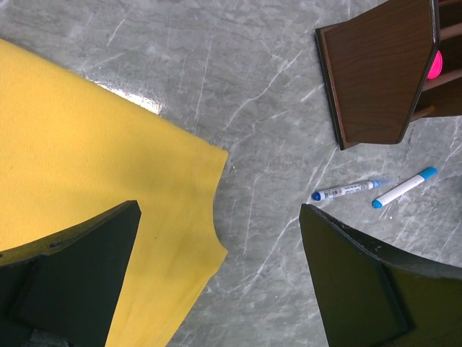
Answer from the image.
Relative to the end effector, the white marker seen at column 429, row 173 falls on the right.
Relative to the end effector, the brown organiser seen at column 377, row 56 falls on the right.
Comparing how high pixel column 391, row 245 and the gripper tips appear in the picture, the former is lower.
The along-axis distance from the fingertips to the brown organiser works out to 18 cm.
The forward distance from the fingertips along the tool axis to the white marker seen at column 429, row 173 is 19 cm.
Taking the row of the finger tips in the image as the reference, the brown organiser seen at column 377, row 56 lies above it.
